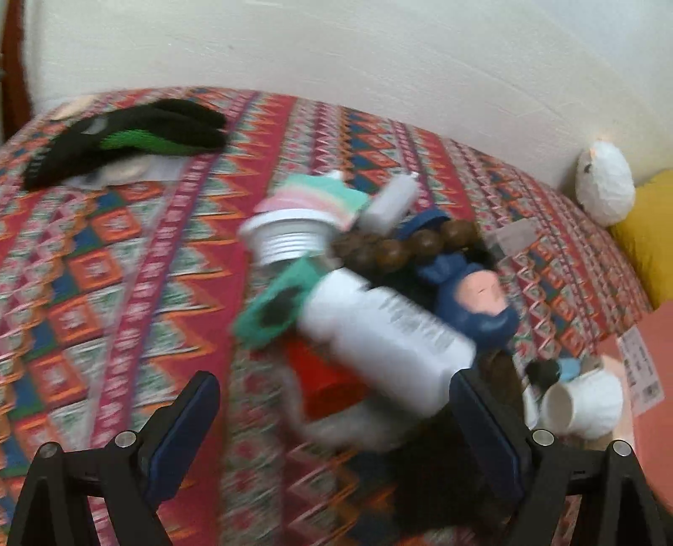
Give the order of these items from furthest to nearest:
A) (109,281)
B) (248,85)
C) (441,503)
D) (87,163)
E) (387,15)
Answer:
(248,85) > (387,15) > (87,163) > (109,281) > (441,503)

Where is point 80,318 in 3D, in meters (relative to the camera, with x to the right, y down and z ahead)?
(-0.153, 0.021, 0.142)

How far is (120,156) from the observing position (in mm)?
199

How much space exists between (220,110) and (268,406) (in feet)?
1.046

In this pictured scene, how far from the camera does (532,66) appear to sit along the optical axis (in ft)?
1.159

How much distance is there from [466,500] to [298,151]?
315mm

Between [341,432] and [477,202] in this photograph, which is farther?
[477,202]

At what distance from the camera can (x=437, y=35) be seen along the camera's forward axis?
34.1cm

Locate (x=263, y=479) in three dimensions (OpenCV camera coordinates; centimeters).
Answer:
(-3.5, 9.6, 13.0)

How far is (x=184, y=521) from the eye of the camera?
0.344 feet

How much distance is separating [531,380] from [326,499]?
0.579ft

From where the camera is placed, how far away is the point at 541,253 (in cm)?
31.4

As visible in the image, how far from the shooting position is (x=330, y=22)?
33.5cm

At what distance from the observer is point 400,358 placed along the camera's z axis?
0.128 metres

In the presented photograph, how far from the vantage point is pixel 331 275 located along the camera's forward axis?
14.7cm

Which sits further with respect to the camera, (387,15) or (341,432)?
(387,15)

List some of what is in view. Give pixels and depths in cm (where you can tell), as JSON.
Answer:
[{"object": "patterned bedspread", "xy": [126, 261], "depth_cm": 17.3}, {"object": "red cap", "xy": [320, 378], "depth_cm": 13.8}, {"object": "blue doll", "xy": [475, 307], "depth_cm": 15.4}, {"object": "white jar", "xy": [290, 240], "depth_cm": 16.9}, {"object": "yellow cushion", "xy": [648, 227]}, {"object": "white bottle", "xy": [387, 336], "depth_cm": 13.1}]

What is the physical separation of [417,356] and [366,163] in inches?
9.18
